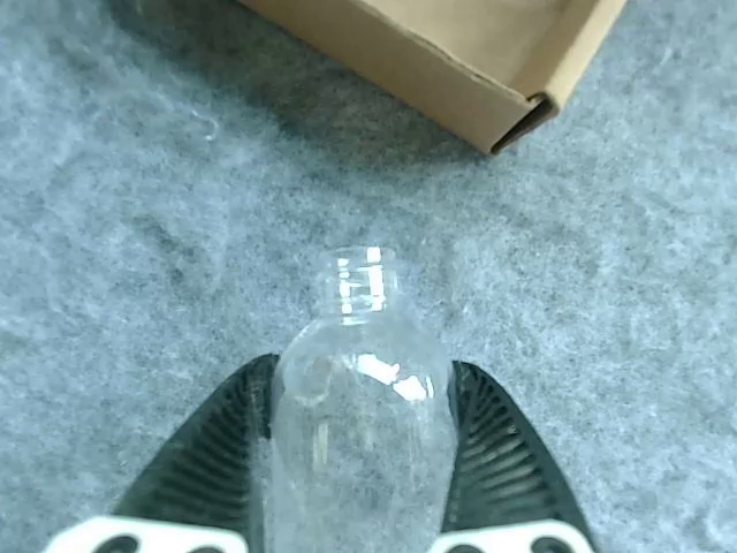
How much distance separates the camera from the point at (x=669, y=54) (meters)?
0.166 m
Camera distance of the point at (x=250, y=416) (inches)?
4.1 in
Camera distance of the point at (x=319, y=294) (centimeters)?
15.0 cm
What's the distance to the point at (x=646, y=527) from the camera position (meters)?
0.154 m
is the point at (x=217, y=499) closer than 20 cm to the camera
Yes
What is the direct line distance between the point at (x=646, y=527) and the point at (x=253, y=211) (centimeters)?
14.8 cm
